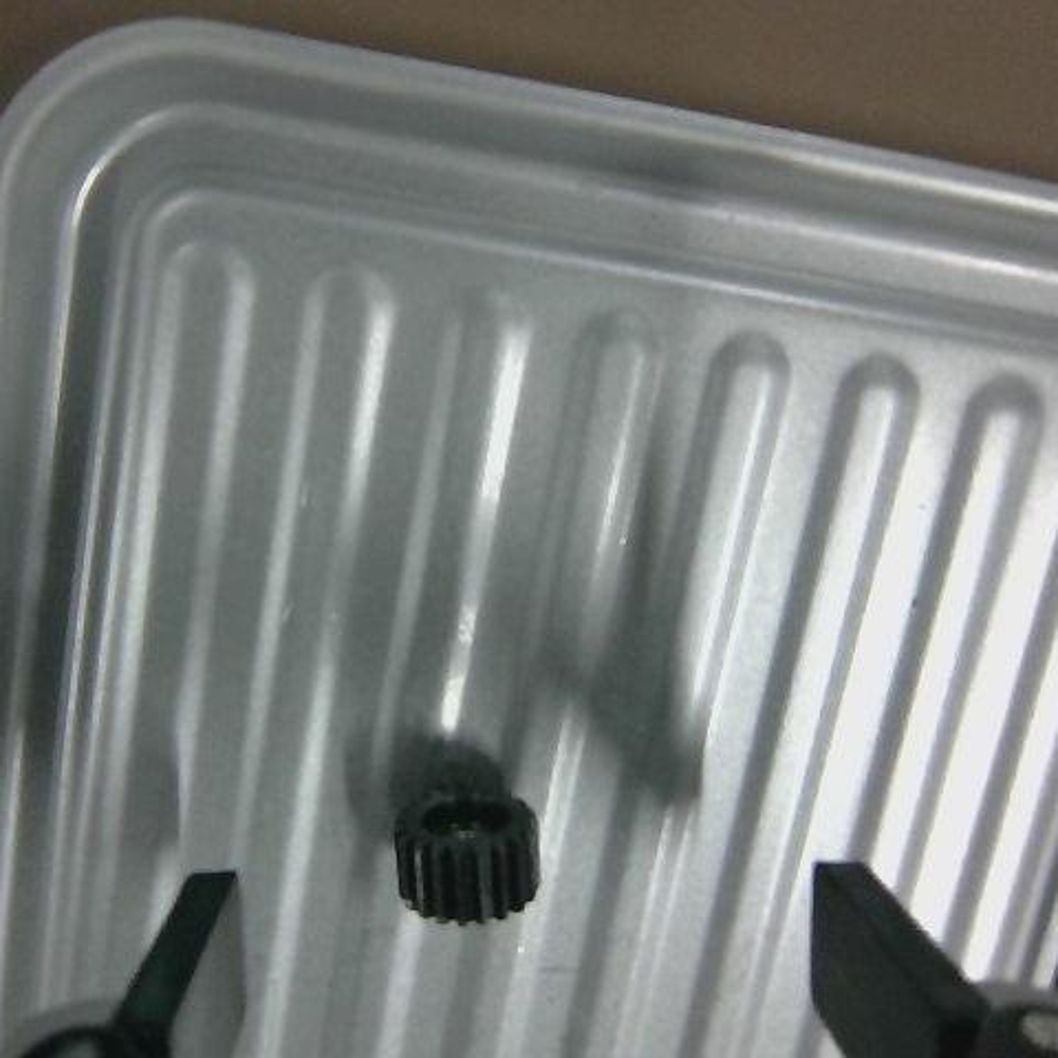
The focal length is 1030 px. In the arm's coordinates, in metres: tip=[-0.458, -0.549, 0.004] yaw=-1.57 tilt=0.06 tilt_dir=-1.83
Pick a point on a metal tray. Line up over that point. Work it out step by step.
Metal tray: at (673, 461)
Going straight down, the gripper lands at: (520, 898)
Error right in the image ≈ 0.026 m
Error up in the image ≈ 0.067 m
Image right, in the arm's axes = (cos(yaw), sin(yaw)) = (cos(-1.57), sin(-1.57)) = (0.001, -1.000)
Image up, in the arm's axes = (-sin(yaw), cos(yaw)) = (1.000, 0.001)
Move = error right × image right + error up × image up = 0.026 × (0.001, -1.000) + 0.067 × (1.000, 0.001) = (0.067, -0.026) m
Goal = tip + move = (-0.458, -0.549) + (0.067, -0.026) = (-0.391, -0.575) m
Distance to move = √(0.067² + (-0.026)²) = 0.072 m
Lined up to begin with (within 0.02 m)? 0.072 ≥ 0.02, so no
